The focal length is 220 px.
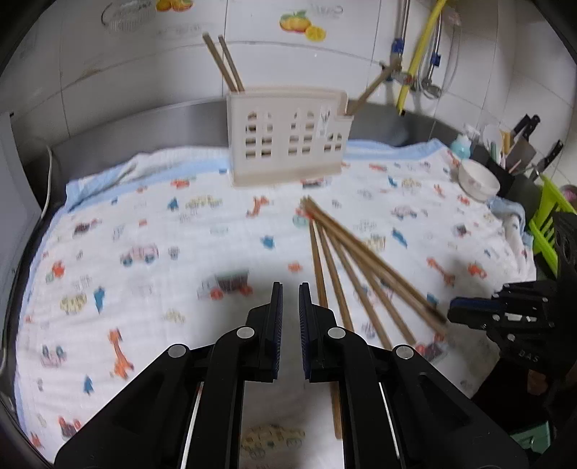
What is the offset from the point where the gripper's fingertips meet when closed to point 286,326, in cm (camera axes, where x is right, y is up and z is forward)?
(-0.3, -4.6, 5.2)

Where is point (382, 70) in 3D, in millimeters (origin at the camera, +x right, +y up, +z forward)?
(223, 394, 399)

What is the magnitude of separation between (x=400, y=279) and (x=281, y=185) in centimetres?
21.5

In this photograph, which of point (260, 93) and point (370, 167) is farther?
point (370, 167)

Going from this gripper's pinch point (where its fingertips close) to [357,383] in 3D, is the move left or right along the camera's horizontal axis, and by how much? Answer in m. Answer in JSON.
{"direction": "right", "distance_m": 0.020}

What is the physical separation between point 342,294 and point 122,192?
368mm

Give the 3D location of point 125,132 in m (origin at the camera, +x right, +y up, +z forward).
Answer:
(-0.288, 0.176, 0.279)

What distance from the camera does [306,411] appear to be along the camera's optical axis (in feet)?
0.425

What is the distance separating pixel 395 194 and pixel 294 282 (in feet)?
0.838

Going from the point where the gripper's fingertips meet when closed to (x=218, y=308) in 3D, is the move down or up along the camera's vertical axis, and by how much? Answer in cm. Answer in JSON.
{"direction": "down", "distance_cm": 3.3}

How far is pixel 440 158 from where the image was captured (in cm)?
47.7

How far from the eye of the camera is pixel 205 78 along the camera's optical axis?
303mm

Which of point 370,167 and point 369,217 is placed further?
point 370,167

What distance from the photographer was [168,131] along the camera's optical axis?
31.8 cm

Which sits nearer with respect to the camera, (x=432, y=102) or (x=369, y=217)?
(x=369, y=217)

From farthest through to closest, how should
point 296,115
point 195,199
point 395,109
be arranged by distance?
1. point 395,109
2. point 195,199
3. point 296,115

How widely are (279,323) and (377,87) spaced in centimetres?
32.0

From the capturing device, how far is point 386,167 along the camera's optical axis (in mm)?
432

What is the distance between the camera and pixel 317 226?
0.275m

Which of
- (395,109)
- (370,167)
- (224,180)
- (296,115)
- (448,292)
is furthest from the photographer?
(395,109)

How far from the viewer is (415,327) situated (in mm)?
185

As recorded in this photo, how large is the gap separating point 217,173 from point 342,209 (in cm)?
20.7

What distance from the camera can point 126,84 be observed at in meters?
0.239

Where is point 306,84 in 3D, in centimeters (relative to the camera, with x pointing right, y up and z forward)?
(3.3, 30.5, 38.3)

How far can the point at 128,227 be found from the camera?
0.241 metres

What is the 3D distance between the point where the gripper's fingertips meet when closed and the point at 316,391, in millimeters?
92

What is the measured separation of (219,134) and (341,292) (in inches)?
13.30
